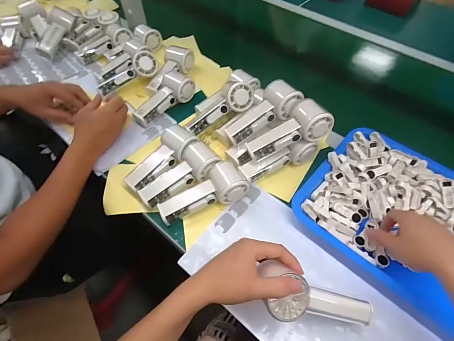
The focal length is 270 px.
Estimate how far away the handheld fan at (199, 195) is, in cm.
46.1
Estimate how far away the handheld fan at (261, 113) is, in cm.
50.8
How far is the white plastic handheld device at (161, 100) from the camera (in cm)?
60.2
